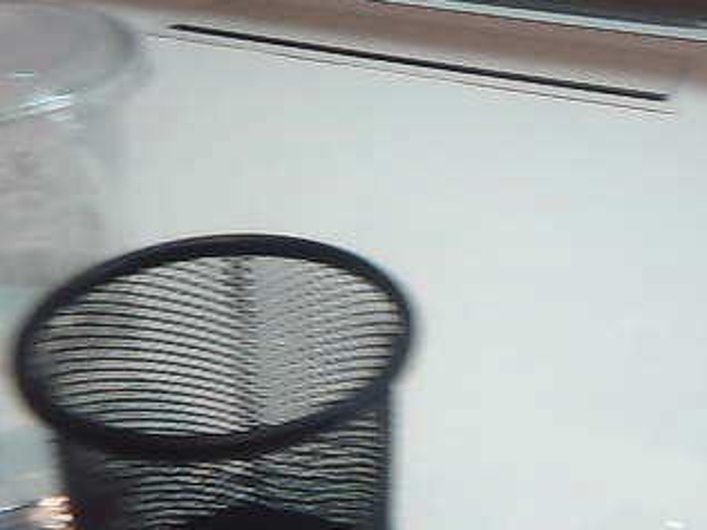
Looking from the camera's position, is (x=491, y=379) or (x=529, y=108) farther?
(x=529, y=108)

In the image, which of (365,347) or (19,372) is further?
(365,347)

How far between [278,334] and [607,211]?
11.02 inches

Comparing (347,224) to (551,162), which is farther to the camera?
(551,162)

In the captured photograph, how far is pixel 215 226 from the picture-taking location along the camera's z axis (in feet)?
1.657

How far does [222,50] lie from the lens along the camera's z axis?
2.453ft

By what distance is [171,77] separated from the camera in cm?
70.0

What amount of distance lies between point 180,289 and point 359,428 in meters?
0.079

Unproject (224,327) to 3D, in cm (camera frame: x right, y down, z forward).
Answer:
(-3.5, 1.7, 28.2)

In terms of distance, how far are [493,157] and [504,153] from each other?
0.033ft

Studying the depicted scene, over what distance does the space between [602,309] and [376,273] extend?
0.650 feet

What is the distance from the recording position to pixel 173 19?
2.676 ft

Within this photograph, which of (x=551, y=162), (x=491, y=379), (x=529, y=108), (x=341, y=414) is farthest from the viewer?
(x=529, y=108)

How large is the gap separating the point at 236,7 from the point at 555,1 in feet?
0.832

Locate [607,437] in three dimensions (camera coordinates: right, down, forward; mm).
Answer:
(91, 61, 354)

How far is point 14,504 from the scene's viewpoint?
288 mm

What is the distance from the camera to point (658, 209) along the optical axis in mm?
516

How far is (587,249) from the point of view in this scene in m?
0.478

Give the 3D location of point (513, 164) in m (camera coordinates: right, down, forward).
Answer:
(0.089, -0.056, 0.567)

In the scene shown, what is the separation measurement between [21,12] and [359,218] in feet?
0.842

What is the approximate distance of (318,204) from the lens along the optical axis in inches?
20.73

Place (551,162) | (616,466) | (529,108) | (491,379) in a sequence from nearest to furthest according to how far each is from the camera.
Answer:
1. (616,466)
2. (491,379)
3. (551,162)
4. (529,108)

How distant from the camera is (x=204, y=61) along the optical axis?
28.64 inches
